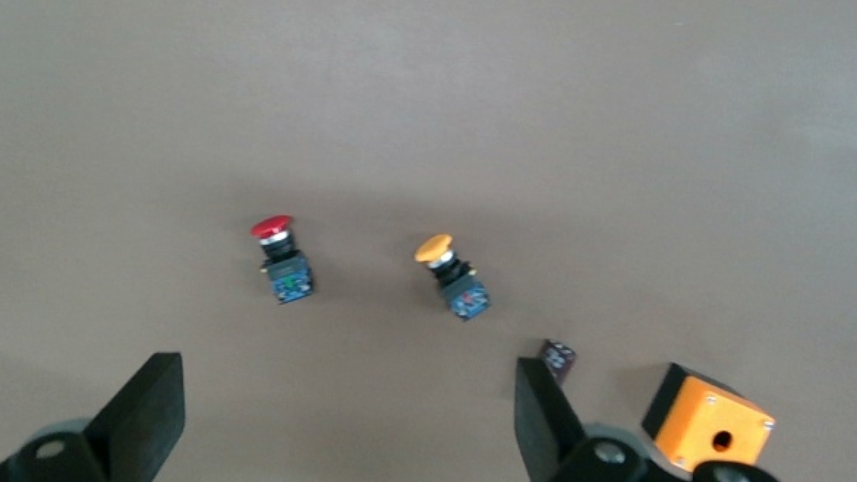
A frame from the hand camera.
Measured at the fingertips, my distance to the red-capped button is 0.378 m.
